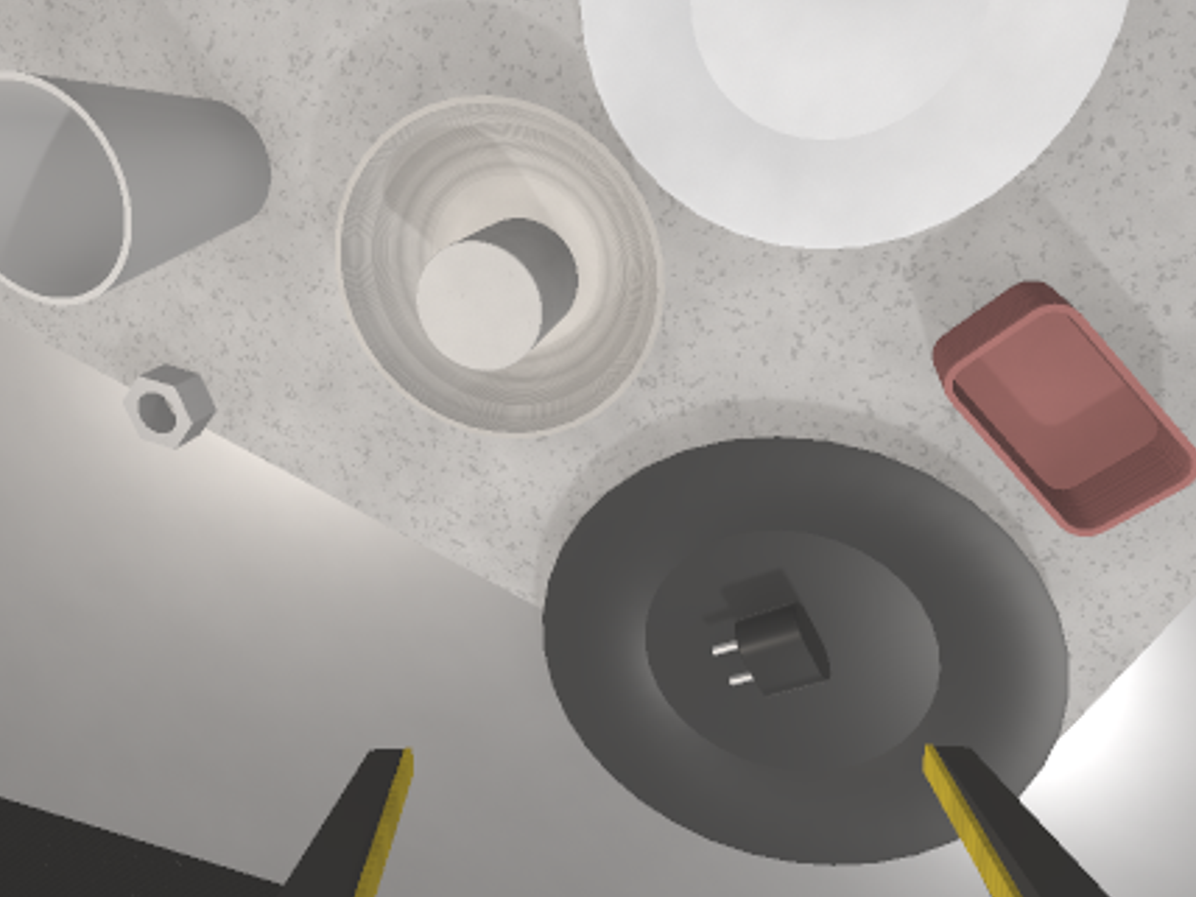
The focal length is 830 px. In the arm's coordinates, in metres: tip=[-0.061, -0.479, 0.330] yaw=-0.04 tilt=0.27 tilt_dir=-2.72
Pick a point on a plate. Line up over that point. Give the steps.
Plate: at (864, 51)
Where the gripper would land: (763, 310)
Offset right in the picture ~ 0.033 m
Offset up in the picture ~ 0.107 m
Picture right, in the arm's axes = (cos(yaw), sin(yaw)) = (cos(-0.04), sin(-0.04)) = (0.999, -0.040)
Picture up, in the arm's axes = (-sin(yaw), cos(yaw)) = (0.040, 0.999)
Move = offset right * picture right + offset up * picture up = 0.033 * (0.999, -0.040) + 0.107 * (0.040, 0.999) = (0.037, 0.106) m
Target = tip + move = (-0.061, -0.479) + (0.037, 0.106) = (-0.024, -0.373) m
Length of the move = sqrt(0.037**2 + 0.106**2) = 0.112 m
Already lined up (within 0.02 m)? 0.112 >= 0.02, so no
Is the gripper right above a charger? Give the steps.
Charger: at (778, 649)
Where the gripper would land: (763, 310)
Offset right in the picture ~ 0.018 m
Offset up in the picture ~ -0.156 m
Picture right, in the arm's axes = (cos(yaw), sin(yaw)) = (cos(-0.04), sin(-0.04)) = (0.999, -0.040)
Picture up, in the arm's axes = (-sin(yaw), cos(yaw)) = (0.040, 0.999)
Move = offset right * picture right + offset up * picture up = 0.018 * (0.999, -0.040) + (-0.156) * (0.040, 0.999) = (0.012, -0.157) m
Target = tip + move = (-0.061, -0.479) + (0.012, -0.157) = (-0.049, -0.636) m
Length of the move = sqrt(0.012**2 + (-0.157)**2) = 0.157 m
Lined up (within 0.02 m)? 0.157 >= 0.02, so no
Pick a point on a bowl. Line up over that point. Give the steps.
Bowl: at (473, 188)
Where the gripper would land: (763, 310)
Offset right in the picture ~ -0.133 m
Offset up in the picture ~ 0.052 m
Picture right, in the arm's axes = (cos(yaw), sin(yaw)) = (cos(-0.04), sin(-0.04)) = (0.999, -0.040)
Picture up, in the arm's axes = (-sin(yaw), cos(yaw)) = (0.040, 0.999)
Move = offset right * picture right + offset up * picture up = -0.133 * (0.999, -0.040) + 0.052 * (0.040, 0.999) = (-0.131, 0.057) m
Target = tip + move = (-0.061, -0.479) + (-0.131, 0.057) = (-0.192, -0.422) m
Length of the move = sqrt((-0.131)**2 + 0.057**2) = 0.143 m
Already lined up (within 0.02 m)? 0.143 >= 0.02, so no
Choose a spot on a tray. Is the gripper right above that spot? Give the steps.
Tray: at (1063, 409)
Where the gripper would land: (763, 310)
Offset right in the picture ~ 0.126 m
Offset up in the picture ~ -0.034 m
Picture right, in the arm's axes = (cos(yaw), sin(yaw)) = (cos(-0.04), sin(-0.04)) = (0.999, -0.040)
Picture up, in the arm's axes = (-sin(yaw), cos(yaw)) = (0.040, 0.999)
Move = offset right * picture right + offset up * picture up = 0.126 * (0.999, -0.040) + (-0.034) * (0.040, 0.999) = (0.125, -0.039) m
Target = tip + move = (-0.061, -0.479) + (0.125, -0.039) = (0.064, -0.518) m
Length of the move = sqrt(0.125**2 + (-0.039)**2) = 0.131 m
Lined up (within 0.02 m)? 0.131 >= 0.02, so no
